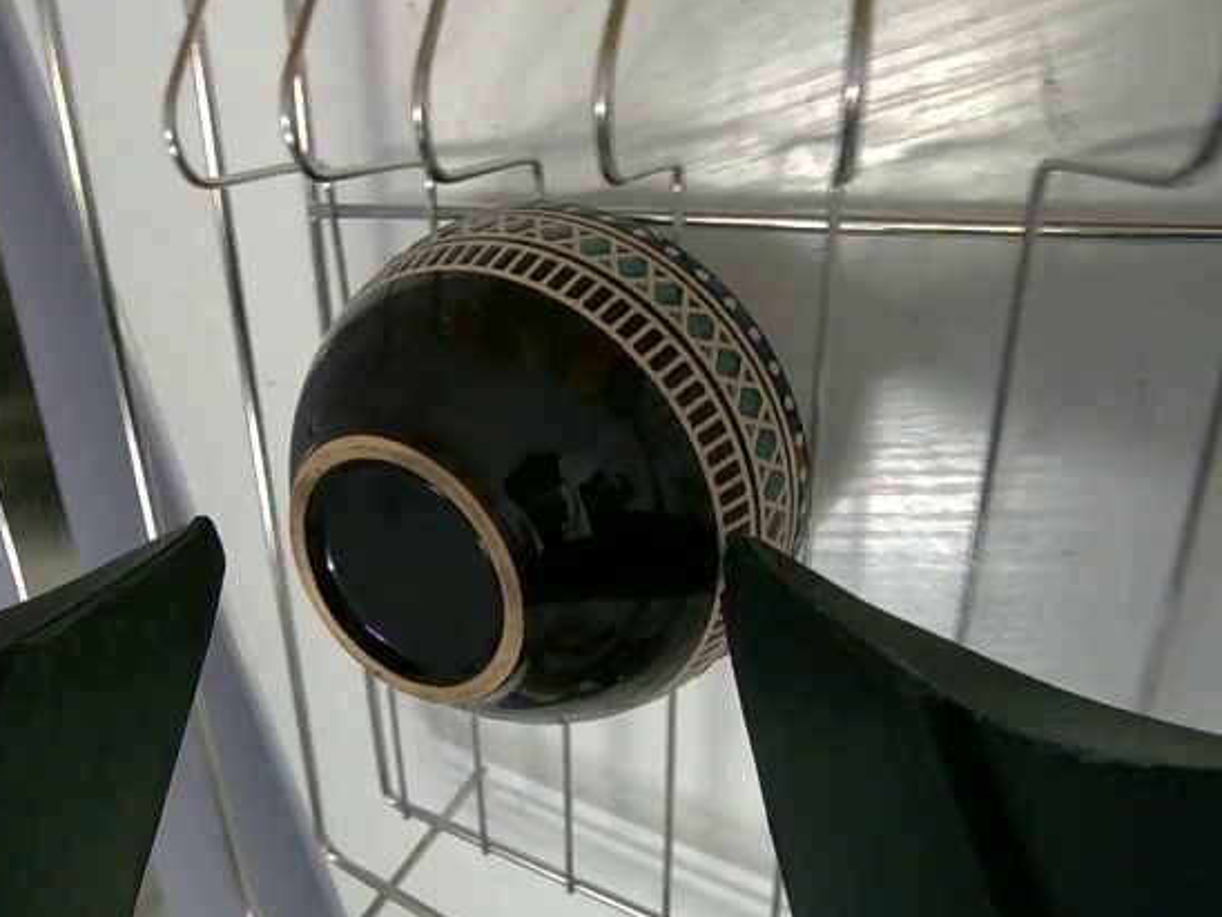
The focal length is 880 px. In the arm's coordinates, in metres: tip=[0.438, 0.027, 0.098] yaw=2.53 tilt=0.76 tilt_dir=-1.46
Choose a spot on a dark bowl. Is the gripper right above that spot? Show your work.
Dark bowl: at (551, 465)
Going straight down, the gripper lands at: (472, 550)
Error right in the picture ≈ 0.011 m
Error up in the picture ≈ 0.015 m
Picture right, in the arm's axes = (cos(yaw), sin(yaw)) = (cos(2.53), sin(2.53)) = (-0.819, 0.574)
Picture up, in the arm's axes = (-sin(yaw), cos(yaw)) = (-0.574, -0.819)
Move = error right * picture right + error up * picture up = 0.011 * (-0.819, 0.574) + 0.015 * (-0.574, -0.819) = (-0.018, -0.006) m
Goal = tip + move = (0.438, 0.027) + (-0.018, -0.006) = (0.420, 0.021) m
Length of the move = sqrt((-0.018)^2 + (-0.006)^2) = 0.019 m
Lined up (within 0.02 m)? 0.019 < 0.02, so yes
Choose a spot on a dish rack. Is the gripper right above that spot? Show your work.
Dish rack: at (464, 177)
Going straight down, the gripper lands at: (472, 550)
Error right in the picture ≈ -0.060 m
Error up in the picture ≈ 0.057 m
Picture right, in the arm's axes = (cos(yaw), sin(yaw)) = (cos(2.53), sin(2.53)) = (-0.819, 0.574)
Picture up, in the arm's axes = (-sin(yaw), cos(yaw)) = (-0.574, -0.819)
Move = error right * picture right + error up * picture up = -0.060 * (-0.819, 0.574) + 0.057 * (-0.574, -0.819) = (0.016, -0.081) m
Goal = tip + move = (0.438, 0.027) + (0.016, -0.081) = (0.454, -0.054) m
Length of the move = sqrt(0.016^2 + (-0.081)^2) = 0.083 m
Lined up (within 0.02 m)? 0.083 >= 0.02, so no
